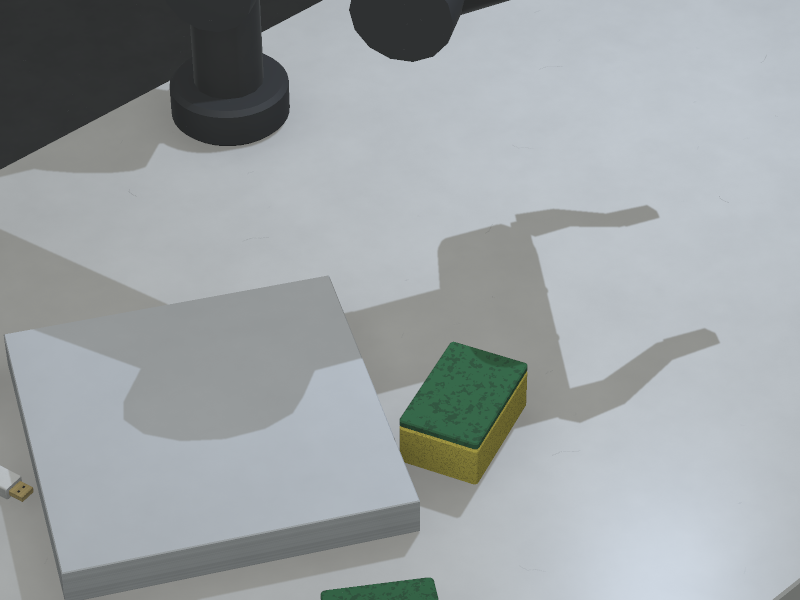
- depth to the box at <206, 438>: 1.71 m.
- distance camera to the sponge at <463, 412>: 1.71 m.
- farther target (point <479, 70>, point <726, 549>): Point <479, 70>.
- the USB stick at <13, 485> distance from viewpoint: 1.71 m.
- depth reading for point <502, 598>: 1.64 m.
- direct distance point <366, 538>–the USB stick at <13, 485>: 0.25 m.
